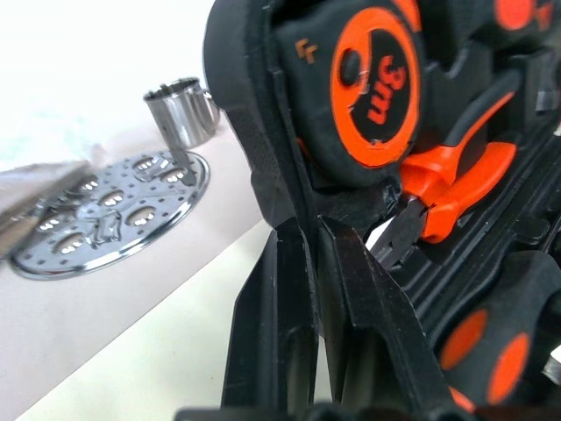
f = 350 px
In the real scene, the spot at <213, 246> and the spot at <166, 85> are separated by 11.7 in, point to point.
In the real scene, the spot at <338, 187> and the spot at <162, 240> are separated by 8.2 in, point to point.
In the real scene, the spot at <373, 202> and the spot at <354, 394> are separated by 2.6 in, point to point.
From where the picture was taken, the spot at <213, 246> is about 9.9 in away.
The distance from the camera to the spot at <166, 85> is 17.9 in.
